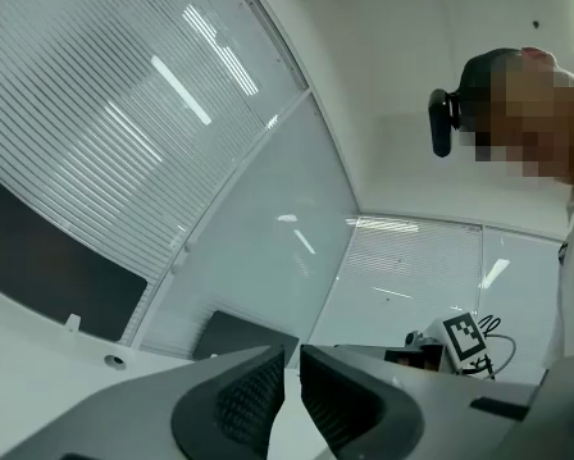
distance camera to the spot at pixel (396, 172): 80.8 in
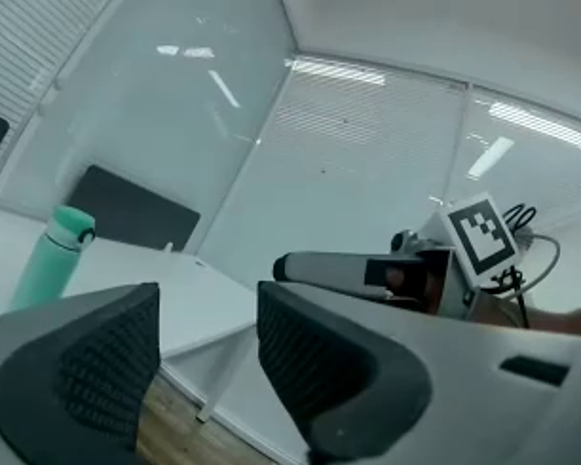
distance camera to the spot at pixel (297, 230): 66.3 in
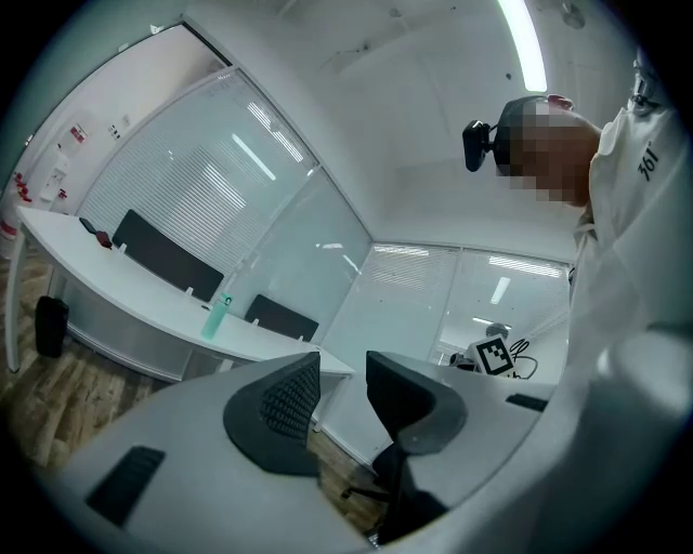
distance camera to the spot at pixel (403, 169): 104.0 in
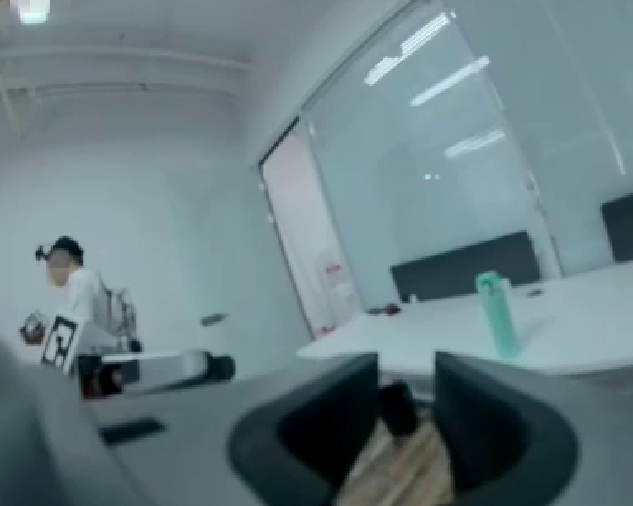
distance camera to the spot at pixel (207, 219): 94.7 in
